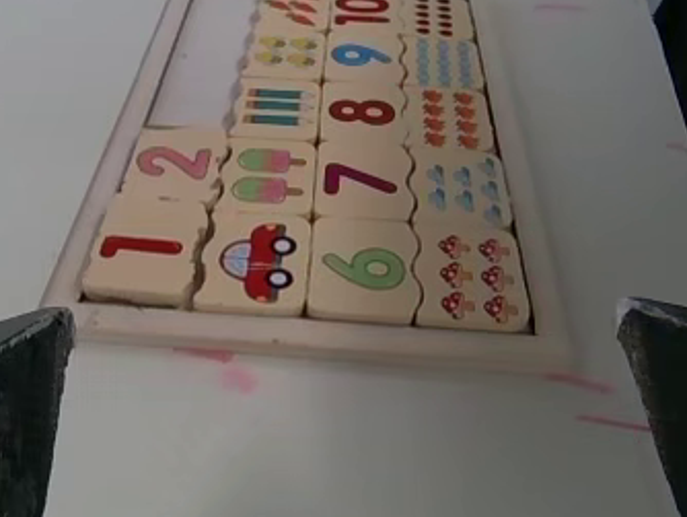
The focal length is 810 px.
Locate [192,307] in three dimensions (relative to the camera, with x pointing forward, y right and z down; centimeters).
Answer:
(20.5, -3.9, 1.3)

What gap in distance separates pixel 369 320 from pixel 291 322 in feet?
0.064

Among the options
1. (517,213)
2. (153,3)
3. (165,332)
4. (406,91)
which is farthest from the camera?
(153,3)

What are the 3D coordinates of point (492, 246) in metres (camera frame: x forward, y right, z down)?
(0.227, 0.041, -0.003)

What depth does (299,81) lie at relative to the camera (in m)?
0.283

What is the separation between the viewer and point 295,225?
0.226 meters

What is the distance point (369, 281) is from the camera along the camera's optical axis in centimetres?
21.3

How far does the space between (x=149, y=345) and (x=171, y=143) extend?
81 mm

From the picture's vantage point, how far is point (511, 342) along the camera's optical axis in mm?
204

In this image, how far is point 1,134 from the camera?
0.828 feet

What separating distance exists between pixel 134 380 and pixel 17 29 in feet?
0.601

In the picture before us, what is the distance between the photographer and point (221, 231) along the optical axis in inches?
8.73

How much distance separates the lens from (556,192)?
0.252 meters

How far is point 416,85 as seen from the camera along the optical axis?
0.939 ft

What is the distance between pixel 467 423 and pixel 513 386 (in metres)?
0.017

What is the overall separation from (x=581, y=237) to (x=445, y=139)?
0.054 meters

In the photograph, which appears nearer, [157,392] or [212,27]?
[157,392]

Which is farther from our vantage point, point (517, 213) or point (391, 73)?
point (391, 73)

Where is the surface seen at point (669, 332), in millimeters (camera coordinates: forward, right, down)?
(96, 37, 8)

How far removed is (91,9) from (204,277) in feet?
0.548

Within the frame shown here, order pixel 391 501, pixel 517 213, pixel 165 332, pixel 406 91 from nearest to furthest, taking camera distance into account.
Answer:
pixel 391 501, pixel 165 332, pixel 517 213, pixel 406 91

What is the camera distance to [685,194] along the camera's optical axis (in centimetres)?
25.8

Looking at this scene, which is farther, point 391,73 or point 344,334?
point 391,73
